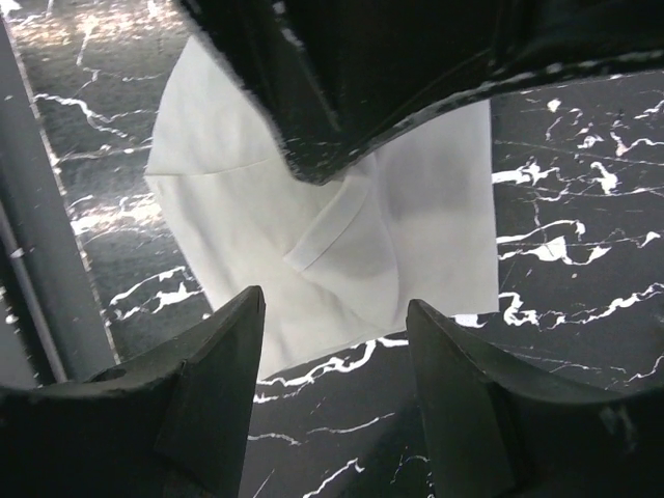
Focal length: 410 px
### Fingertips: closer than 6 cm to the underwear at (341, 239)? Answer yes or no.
no

